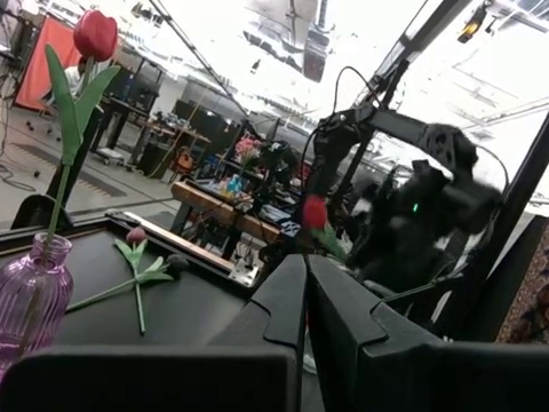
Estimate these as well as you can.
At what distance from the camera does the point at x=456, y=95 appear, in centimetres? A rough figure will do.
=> 431 cm
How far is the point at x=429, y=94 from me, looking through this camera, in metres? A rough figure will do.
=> 4.38 m
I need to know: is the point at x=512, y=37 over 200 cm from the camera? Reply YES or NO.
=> YES
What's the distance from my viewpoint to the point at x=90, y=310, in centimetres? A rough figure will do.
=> 47 cm
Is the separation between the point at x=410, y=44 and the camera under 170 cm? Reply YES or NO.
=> NO
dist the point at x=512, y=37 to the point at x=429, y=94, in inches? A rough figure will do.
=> 47 in
